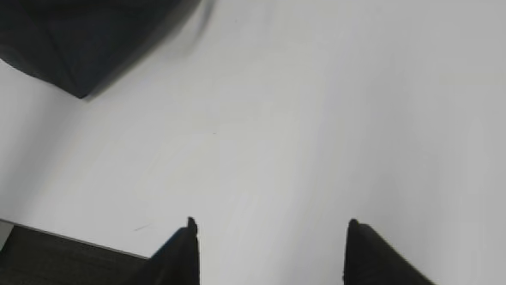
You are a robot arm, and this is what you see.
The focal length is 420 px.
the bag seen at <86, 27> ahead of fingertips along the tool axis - 12.1 inches
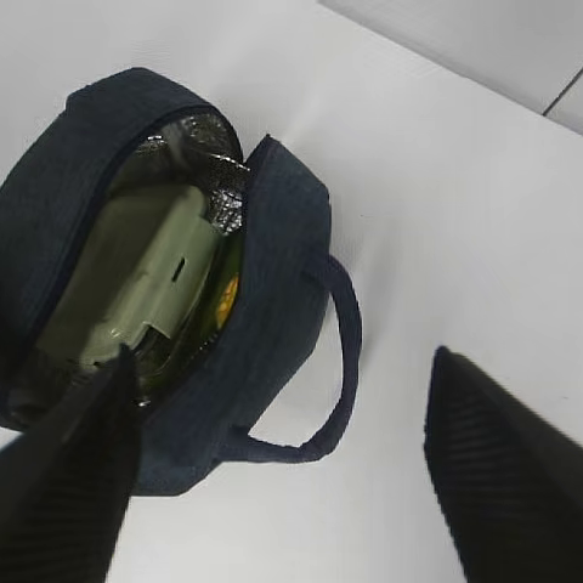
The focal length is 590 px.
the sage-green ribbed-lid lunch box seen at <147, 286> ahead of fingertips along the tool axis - 9.3 inches
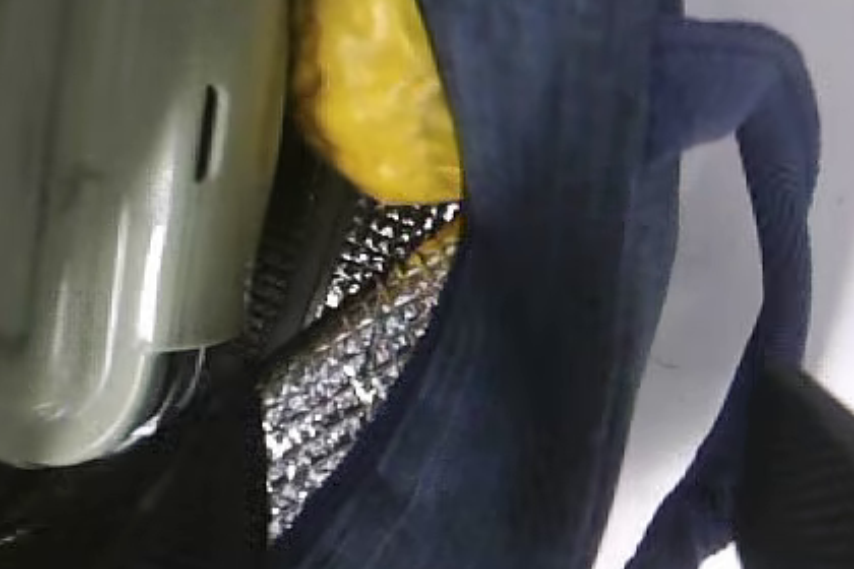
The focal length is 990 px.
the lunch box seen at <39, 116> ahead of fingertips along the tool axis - 3.2 inches
